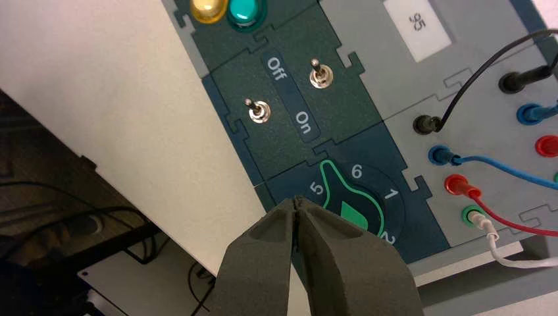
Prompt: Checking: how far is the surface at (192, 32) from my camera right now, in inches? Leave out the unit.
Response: 9.1

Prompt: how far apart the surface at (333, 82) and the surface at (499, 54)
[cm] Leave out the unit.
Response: 10.5

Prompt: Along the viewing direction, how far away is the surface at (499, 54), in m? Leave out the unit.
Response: 0.177

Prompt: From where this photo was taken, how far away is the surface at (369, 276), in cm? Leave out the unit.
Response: 7.1

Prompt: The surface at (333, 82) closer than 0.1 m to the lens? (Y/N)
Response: N

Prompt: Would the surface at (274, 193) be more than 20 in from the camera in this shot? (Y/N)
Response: N

